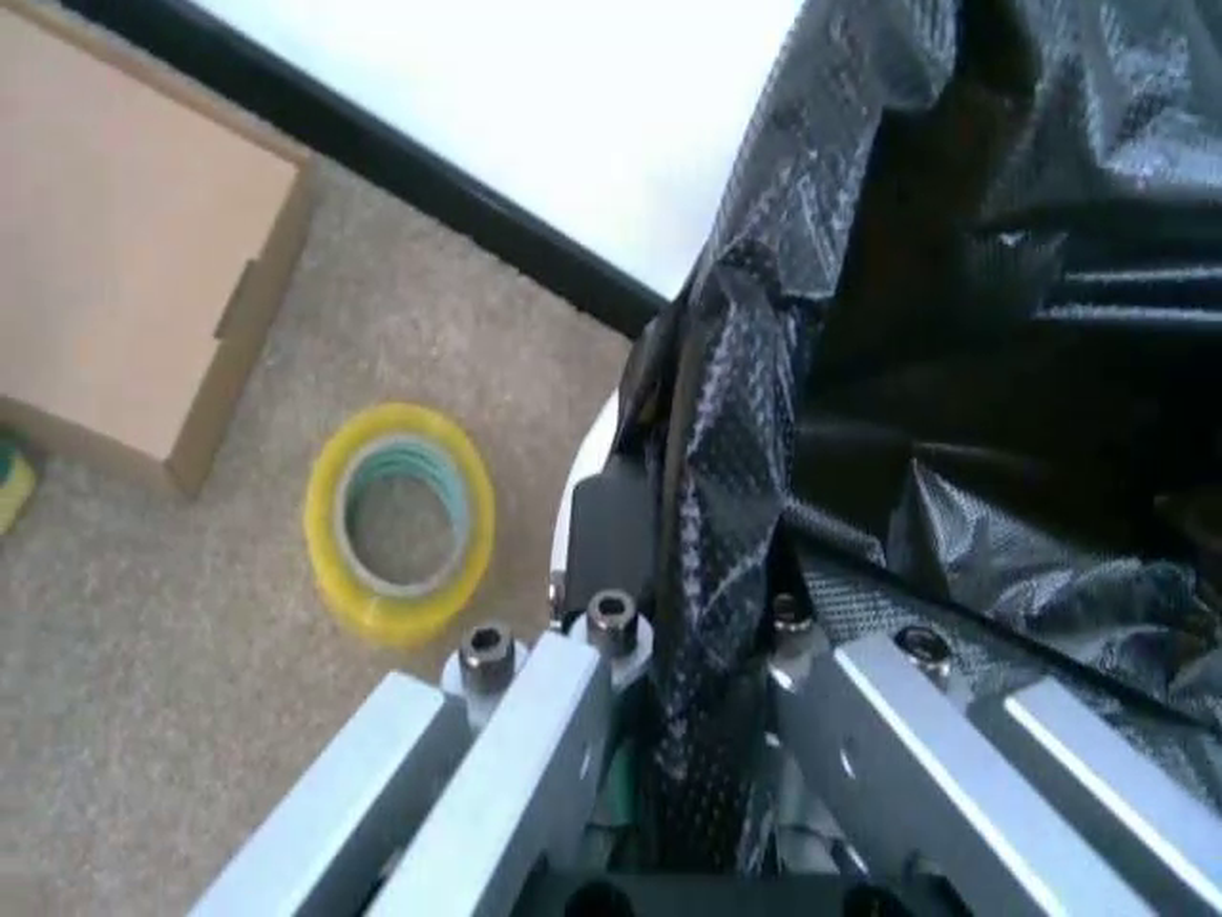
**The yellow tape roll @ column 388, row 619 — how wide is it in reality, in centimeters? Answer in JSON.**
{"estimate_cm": 12.1}

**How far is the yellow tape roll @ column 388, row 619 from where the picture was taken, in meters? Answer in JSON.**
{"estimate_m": 0.398}

